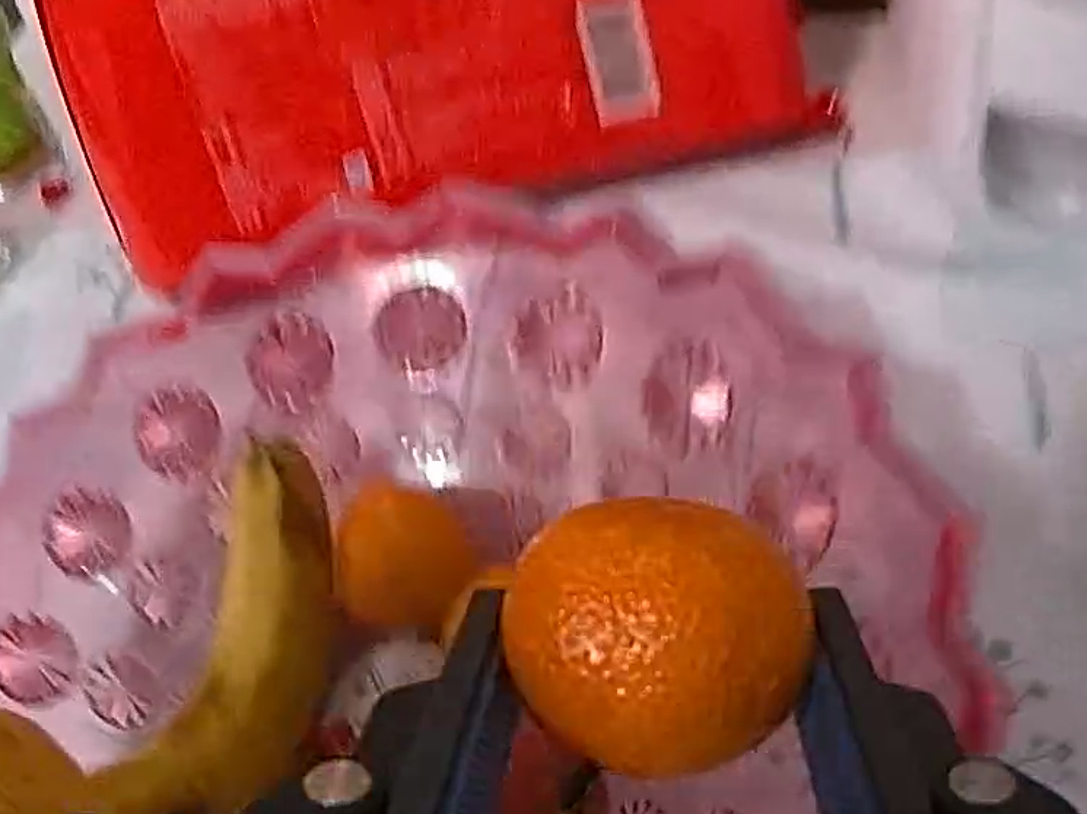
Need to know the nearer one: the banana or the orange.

The orange

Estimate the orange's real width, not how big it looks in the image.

37 millimetres

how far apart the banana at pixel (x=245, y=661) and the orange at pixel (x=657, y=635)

157 millimetres

